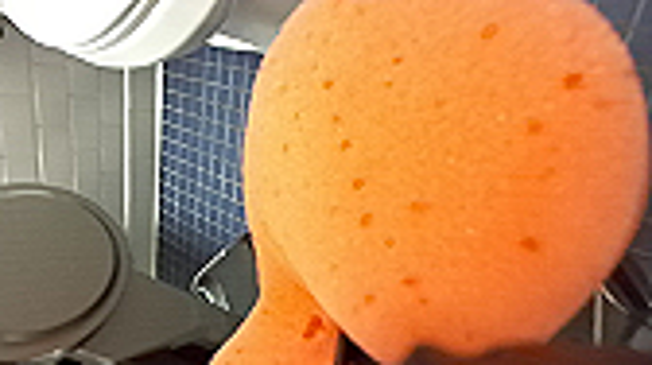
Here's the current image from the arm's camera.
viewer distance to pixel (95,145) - 1014 millimetres
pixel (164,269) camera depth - 1254 millimetres
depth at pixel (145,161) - 1165 millimetres
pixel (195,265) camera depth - 1153 millimetres
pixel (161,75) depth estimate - 1092 millimetres
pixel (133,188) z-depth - 1158 millimetres
